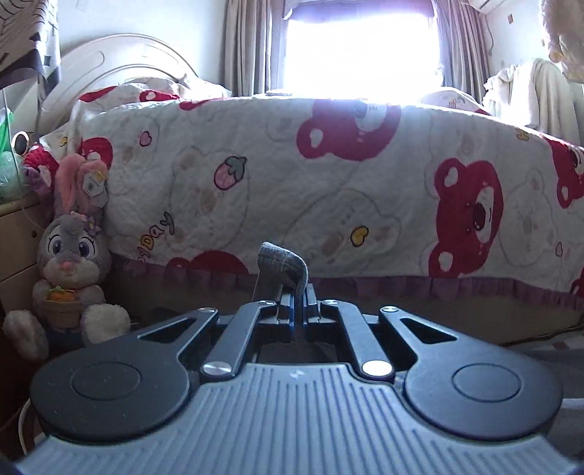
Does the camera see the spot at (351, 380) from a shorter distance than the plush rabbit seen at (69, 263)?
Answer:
yes
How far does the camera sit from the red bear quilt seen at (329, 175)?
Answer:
50 centimetres
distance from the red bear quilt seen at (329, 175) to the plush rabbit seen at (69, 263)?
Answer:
62 centimetres
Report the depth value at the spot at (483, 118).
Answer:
42 centimetres
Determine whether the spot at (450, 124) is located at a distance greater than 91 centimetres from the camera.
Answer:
no
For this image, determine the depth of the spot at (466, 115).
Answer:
43 centimetres
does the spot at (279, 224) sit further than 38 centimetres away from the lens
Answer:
yes
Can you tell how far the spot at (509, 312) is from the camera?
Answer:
49 centimetres
